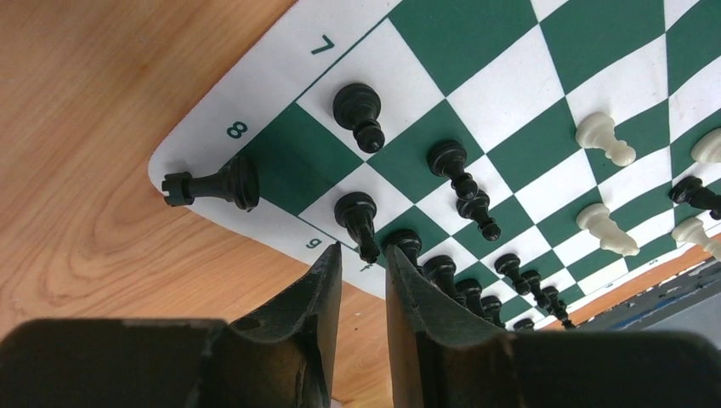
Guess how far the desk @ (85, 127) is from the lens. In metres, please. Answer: Approximately 0.105 m.
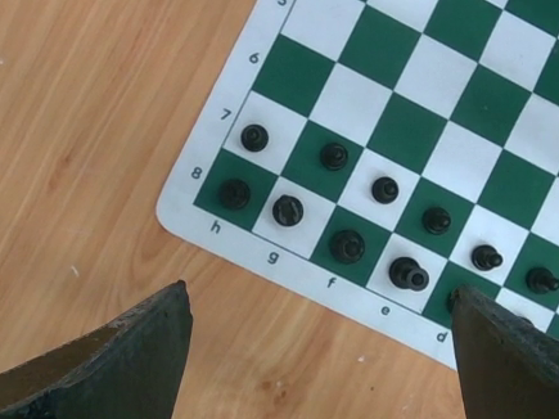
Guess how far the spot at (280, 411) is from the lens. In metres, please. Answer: Approximately 0.326 m.
